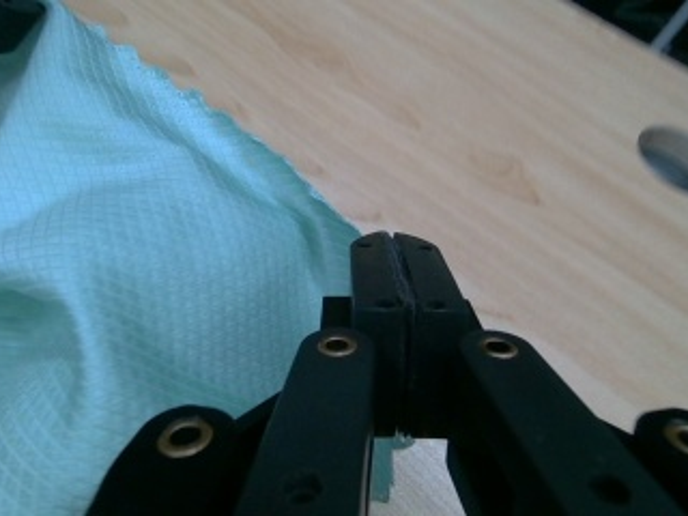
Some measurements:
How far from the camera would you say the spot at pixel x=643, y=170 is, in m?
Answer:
0.236 meters
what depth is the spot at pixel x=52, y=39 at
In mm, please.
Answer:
117 millimeters
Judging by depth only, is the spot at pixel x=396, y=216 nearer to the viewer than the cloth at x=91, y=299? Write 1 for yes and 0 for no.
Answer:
0
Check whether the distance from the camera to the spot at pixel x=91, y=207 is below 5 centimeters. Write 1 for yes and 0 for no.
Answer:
0
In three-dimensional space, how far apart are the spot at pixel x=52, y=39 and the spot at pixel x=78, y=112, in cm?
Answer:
2.8 centimeters
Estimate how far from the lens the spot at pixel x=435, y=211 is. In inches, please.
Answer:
8.0 inches
